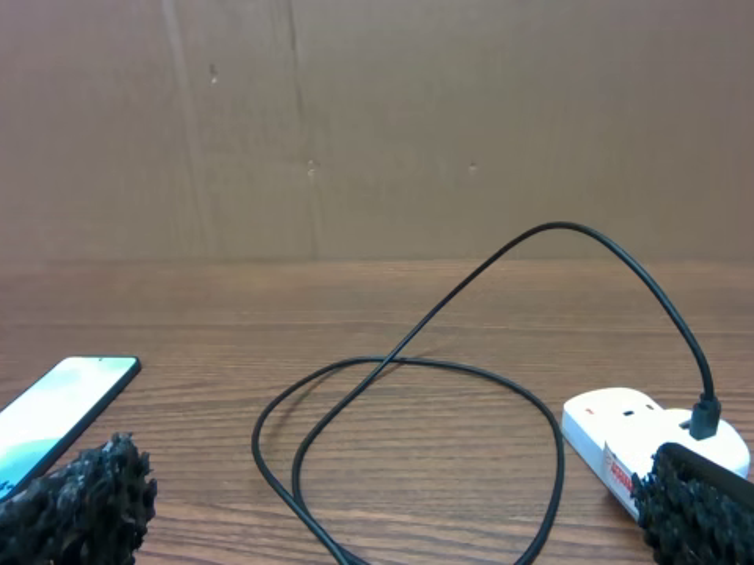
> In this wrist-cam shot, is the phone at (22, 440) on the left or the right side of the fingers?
Left.
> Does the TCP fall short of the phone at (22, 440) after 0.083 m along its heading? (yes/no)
Yes.
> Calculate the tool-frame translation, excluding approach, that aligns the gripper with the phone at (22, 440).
Left 0.274 m / down 0.183 m.
